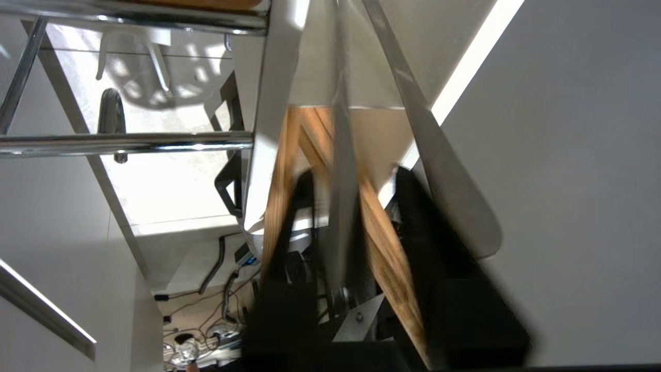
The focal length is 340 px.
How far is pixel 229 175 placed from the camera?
27.05 inches

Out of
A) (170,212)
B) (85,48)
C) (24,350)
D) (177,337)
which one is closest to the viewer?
(24,350)

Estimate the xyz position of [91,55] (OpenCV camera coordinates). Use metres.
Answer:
(-0.454, -0.255, 0.637)

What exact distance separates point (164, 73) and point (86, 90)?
0.16 m

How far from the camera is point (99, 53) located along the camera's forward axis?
64.2 cm

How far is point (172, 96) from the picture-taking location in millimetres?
759

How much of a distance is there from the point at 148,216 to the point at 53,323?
0.58 metres

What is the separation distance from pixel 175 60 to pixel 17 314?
1.682ft

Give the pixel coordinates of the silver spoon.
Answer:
(443, 180)

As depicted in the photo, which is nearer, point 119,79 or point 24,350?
point 24,350

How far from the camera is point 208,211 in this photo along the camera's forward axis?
1.11 m

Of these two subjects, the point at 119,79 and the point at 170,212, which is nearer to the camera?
the point at 119,79

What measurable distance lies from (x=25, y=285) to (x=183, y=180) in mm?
559

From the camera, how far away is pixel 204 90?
76.9 cm

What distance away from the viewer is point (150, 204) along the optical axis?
39.49 inches

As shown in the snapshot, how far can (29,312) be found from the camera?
1.414ft

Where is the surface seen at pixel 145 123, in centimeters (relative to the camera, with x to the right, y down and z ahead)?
(-43.4, -15.5, 79.0)

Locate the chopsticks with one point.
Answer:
[385,248]

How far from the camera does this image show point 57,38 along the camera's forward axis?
0.60 meters
